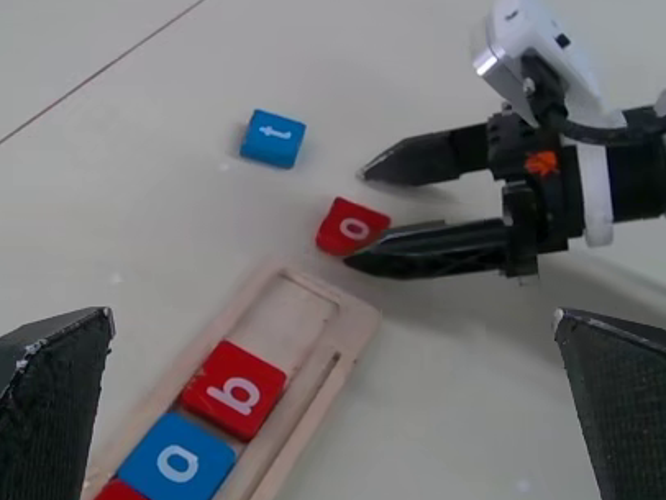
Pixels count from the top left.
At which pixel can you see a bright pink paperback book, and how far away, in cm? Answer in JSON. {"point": null, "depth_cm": null}
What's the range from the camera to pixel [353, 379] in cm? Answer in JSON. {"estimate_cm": 26.1}
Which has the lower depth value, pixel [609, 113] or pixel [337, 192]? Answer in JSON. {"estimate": "pixel [609, 113]"}
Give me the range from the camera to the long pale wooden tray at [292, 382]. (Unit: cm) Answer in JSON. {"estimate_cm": 25.0}
